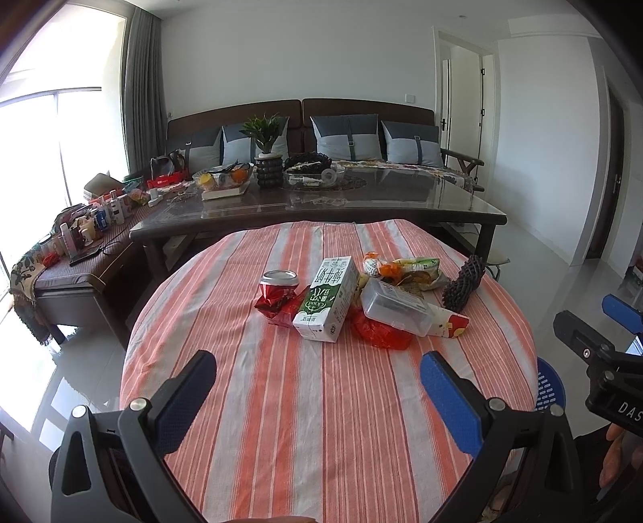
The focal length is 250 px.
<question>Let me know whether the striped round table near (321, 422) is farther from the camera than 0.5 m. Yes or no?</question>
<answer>No.</answer>
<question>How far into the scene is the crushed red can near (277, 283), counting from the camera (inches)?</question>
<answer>Maybe 13 in.</answer>
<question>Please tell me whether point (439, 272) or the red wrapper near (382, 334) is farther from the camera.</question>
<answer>It's point (439, 272).</answer>
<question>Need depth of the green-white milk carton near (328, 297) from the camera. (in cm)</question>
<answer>Somewhere near 30 cm.</answer>
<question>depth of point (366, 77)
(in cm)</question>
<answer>Somewhere near 169 cm.</answer>
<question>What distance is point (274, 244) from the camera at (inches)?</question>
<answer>Roughly 21 in from the viewpoint.</answer>
